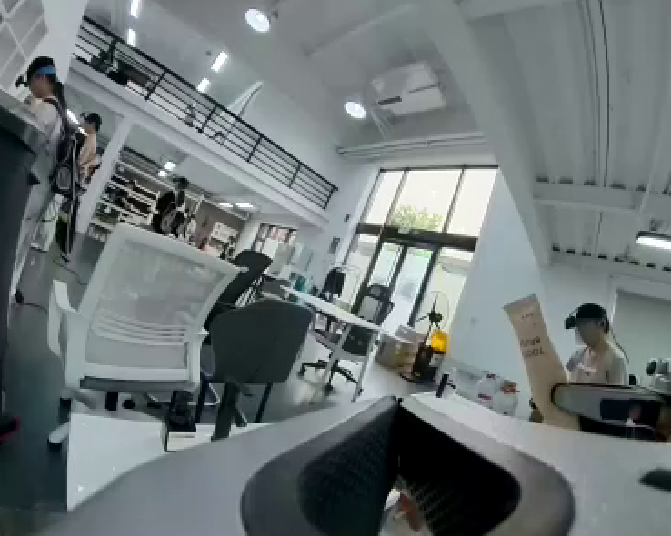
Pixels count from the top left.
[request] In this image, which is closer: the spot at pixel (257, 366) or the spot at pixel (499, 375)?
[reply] the spot at pixel (257, 366)
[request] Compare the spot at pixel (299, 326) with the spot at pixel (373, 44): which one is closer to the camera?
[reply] the spot at pixel (299, 326)
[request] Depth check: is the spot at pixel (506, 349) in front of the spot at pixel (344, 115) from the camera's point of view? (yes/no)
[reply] yes
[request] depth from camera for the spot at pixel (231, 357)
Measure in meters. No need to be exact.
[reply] 1.0 m
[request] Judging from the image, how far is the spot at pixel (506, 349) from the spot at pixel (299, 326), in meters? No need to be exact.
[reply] 3.6 m
